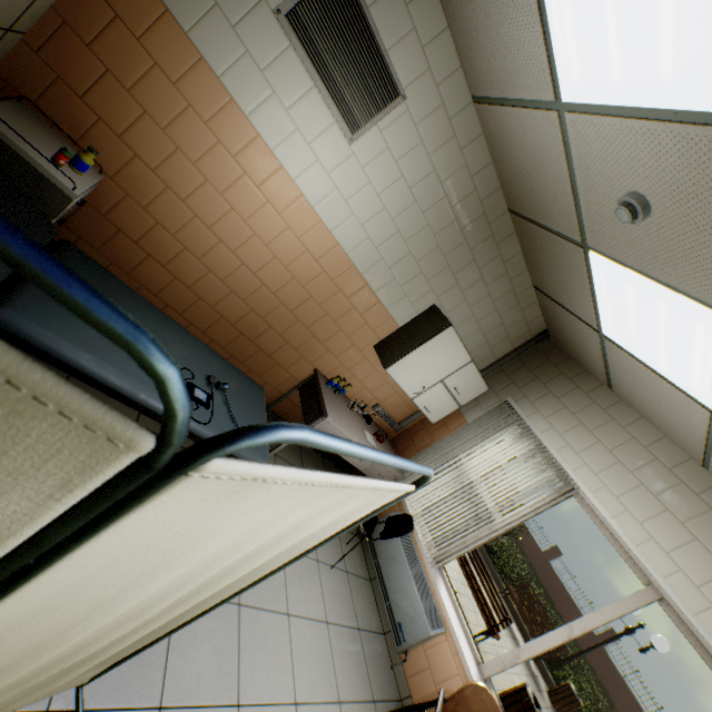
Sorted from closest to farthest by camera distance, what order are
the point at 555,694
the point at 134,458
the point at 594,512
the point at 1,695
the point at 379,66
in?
the point at 134,458, the point at 1,695, the point at 379,66, the point at 594,512, the point at 555,694

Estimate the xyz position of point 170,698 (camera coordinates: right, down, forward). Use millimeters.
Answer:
(-903, 1668, 1735)

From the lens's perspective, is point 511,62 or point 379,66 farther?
point 379,66

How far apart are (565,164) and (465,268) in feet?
4.81

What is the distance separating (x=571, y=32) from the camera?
161 centimetres

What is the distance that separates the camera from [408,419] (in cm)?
477

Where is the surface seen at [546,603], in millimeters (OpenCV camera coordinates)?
(9756, 12657, 18203)

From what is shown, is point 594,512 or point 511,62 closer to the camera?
point 511,62

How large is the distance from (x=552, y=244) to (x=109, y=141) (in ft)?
11.0

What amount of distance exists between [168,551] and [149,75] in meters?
2.79

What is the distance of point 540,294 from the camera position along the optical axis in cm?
388

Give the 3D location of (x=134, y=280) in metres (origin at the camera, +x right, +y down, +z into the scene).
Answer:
(-1.81, -0.61, 2.90)

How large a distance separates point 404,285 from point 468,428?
2004mm

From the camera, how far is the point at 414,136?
9.09 ft

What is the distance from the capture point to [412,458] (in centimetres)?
452

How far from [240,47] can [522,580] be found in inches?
798

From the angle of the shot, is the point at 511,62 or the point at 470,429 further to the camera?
the point at 470,429

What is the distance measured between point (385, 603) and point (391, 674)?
0.54 meters

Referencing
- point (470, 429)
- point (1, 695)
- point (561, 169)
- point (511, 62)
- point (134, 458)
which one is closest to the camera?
point (134, 458)

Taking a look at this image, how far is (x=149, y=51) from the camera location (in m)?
2.14

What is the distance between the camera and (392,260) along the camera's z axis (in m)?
3.36

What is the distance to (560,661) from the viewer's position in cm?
1073

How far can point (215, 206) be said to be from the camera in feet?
8.94
